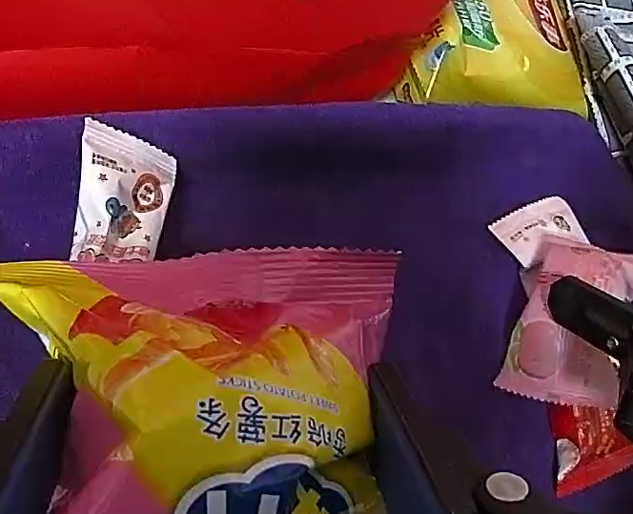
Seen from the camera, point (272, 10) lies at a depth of 18.9 centimetres.
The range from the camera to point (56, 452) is 9.1 centimetres.
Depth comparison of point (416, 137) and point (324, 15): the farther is point (416, 137).
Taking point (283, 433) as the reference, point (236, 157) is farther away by 11.7 centimetres.
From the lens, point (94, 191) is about 17.2 centimetres away.
